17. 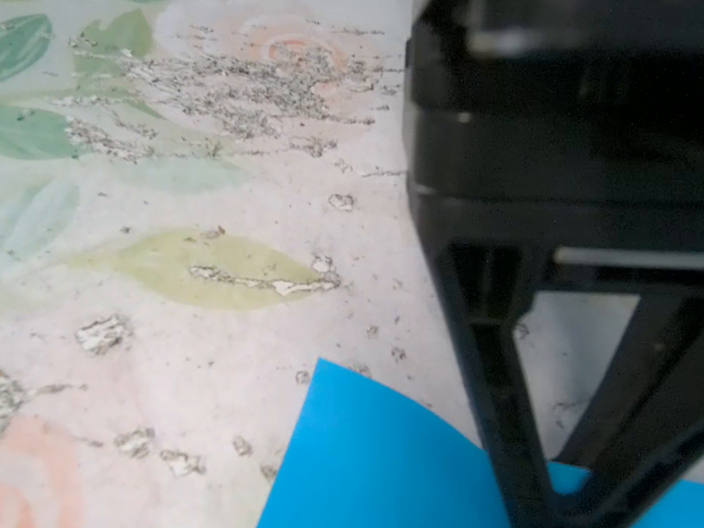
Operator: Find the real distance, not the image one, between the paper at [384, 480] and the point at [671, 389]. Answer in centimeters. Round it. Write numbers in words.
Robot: Six centimetres.
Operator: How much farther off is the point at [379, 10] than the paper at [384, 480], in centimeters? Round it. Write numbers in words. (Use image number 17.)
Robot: Thirteen centimetres.
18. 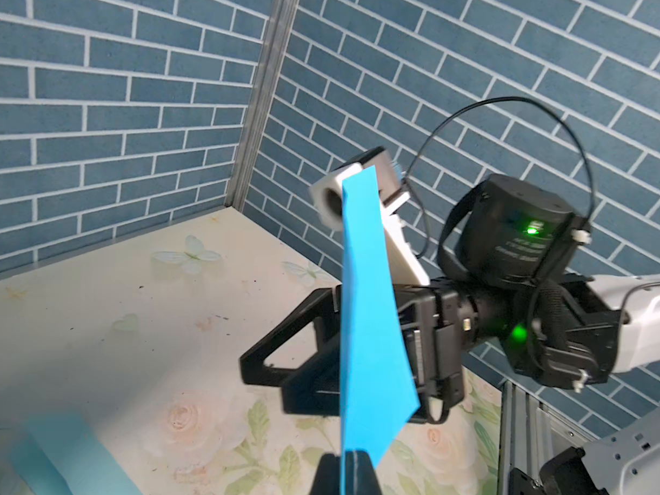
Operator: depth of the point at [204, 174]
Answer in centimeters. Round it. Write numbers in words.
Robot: Seventy-seven centimetres.
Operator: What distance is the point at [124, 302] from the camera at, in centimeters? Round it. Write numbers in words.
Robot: Fifty-four centimetres.
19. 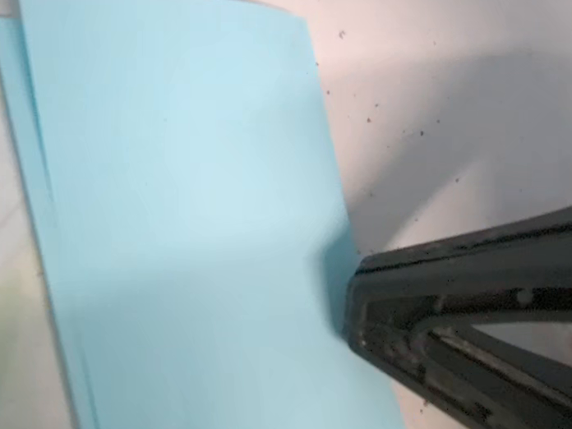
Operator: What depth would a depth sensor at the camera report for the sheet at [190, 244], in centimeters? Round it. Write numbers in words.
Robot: Ten centimetres.
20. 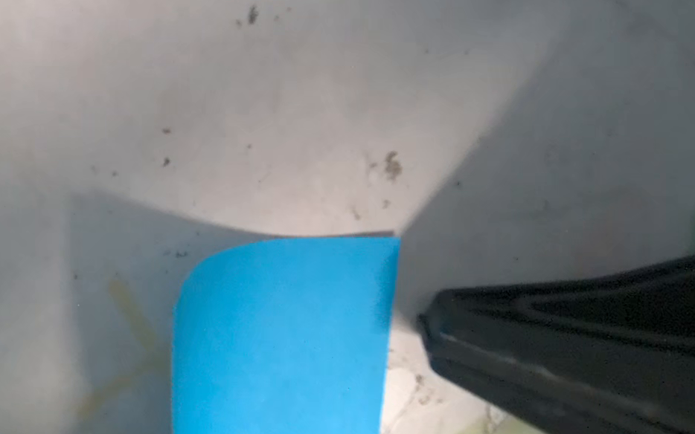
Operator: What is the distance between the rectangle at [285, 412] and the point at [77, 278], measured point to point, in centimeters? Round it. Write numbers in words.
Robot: Five centimetres.
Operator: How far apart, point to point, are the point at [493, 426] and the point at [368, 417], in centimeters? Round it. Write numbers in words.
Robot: Four centimetres.
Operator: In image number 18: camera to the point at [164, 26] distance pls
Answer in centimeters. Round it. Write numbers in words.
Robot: Fifty-five centimetres.
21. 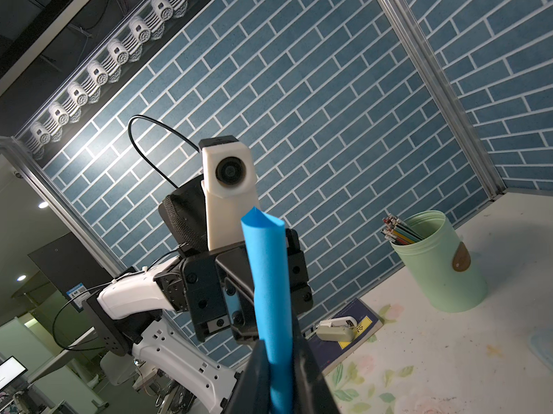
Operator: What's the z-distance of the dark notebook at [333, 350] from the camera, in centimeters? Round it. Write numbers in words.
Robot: Fifty-three centimetres.
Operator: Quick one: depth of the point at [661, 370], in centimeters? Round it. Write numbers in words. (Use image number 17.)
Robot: Nine centimetres.
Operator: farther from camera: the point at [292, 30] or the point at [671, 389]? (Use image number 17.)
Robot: The point at [292, 30].
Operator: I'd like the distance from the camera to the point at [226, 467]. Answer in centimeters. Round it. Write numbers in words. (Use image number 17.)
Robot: Eleven centimetres.
